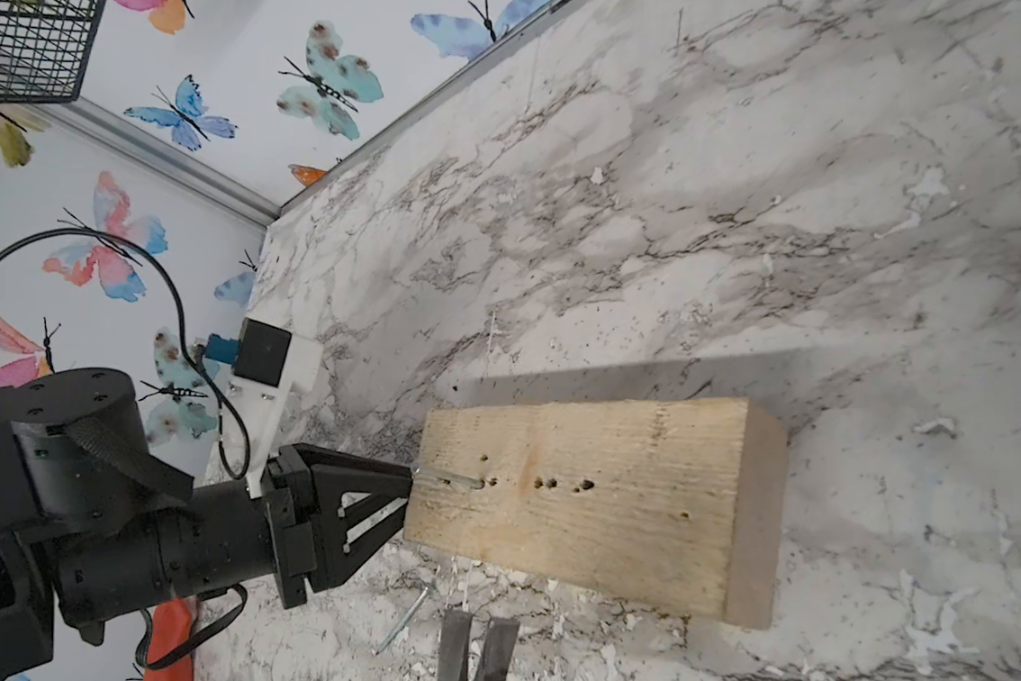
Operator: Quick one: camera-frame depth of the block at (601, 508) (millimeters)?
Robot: 258 mm, roughly.
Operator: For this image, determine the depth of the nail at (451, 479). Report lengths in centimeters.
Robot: It's about 33.9 cm away.
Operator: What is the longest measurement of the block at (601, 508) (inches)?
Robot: Best guess, 7.5 in.
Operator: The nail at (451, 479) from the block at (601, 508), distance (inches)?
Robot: I'd say 4.0 in.
